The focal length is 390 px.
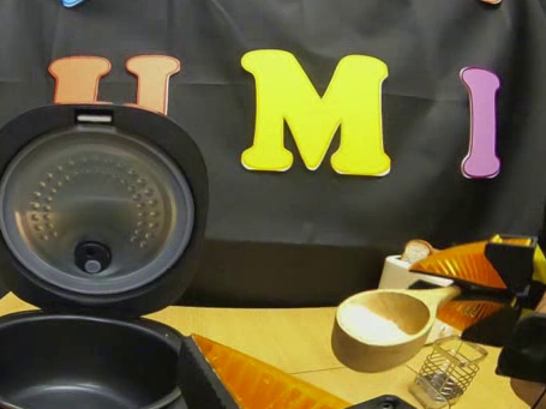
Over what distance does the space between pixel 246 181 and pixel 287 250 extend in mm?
194

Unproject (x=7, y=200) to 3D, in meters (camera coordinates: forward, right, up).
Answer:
(0.281, -0.236, 0.002)

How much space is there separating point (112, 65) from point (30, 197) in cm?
63.2

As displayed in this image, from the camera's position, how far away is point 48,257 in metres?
0.317

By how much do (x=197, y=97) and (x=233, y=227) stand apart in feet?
1.086

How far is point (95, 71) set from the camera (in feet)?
2.540

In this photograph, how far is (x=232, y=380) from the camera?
11.8 cm

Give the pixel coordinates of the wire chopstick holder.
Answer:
(447,371)

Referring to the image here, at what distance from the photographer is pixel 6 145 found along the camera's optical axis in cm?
25.8

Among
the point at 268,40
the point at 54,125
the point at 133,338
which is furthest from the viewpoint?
the point at 268,40

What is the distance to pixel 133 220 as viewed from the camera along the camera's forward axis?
0.342 m

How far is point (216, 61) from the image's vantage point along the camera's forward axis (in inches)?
31.64

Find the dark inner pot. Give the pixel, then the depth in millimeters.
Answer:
(77,368), 323 millimeters

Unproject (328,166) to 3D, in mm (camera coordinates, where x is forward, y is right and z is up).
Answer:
(845, 128, 91)

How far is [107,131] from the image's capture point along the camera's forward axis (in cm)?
28.9

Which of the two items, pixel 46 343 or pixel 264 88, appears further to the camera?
pixel 264 88

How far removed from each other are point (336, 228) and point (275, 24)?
1.741 feet

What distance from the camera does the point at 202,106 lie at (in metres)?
0.805

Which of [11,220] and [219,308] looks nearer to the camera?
[11,220]
